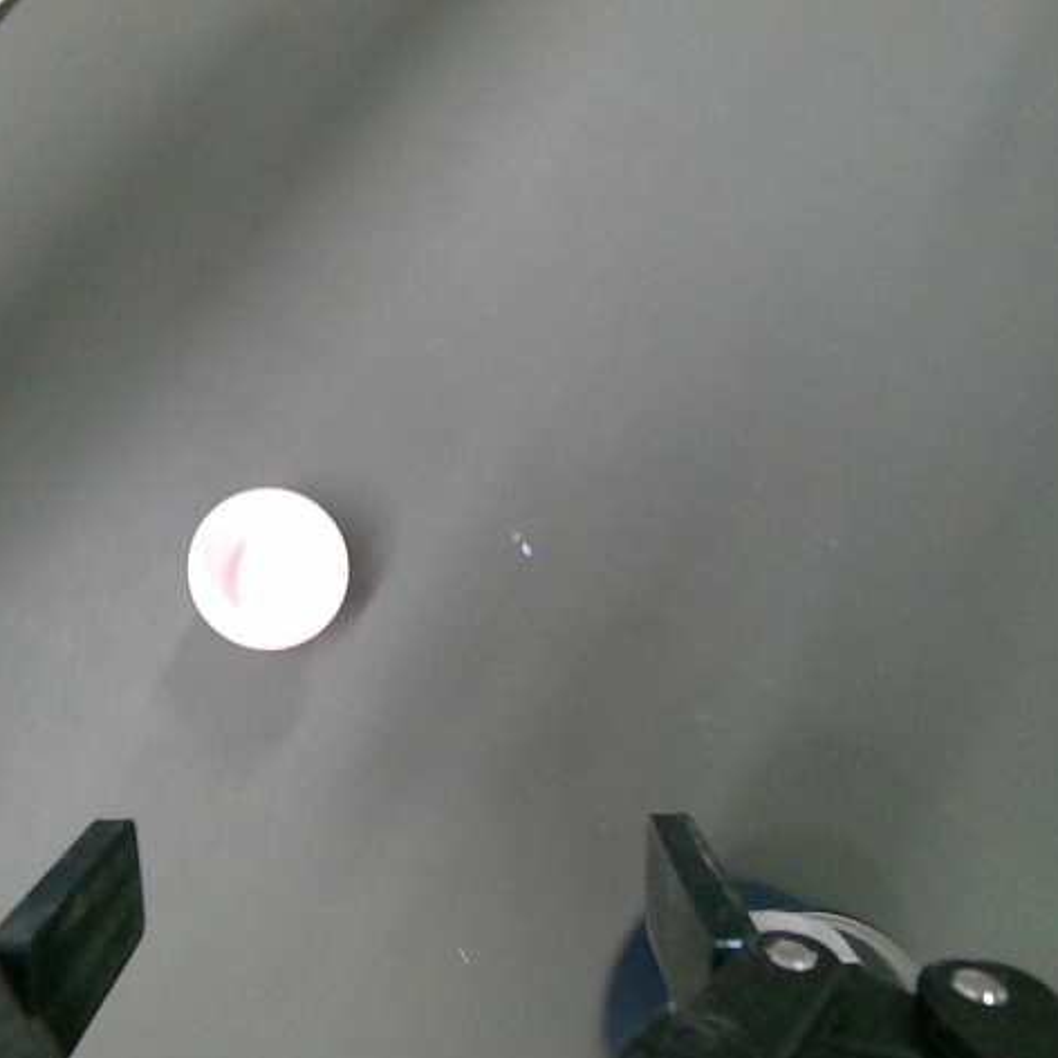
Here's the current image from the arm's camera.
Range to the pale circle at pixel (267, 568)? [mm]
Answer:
In camera coordinates, the pale circle at pixel (267, 568) has a depth of 486 mm.
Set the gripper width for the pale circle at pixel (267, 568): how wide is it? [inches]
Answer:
The breadth of the pale circle at pixel (267, 568) is about 3.1 in.
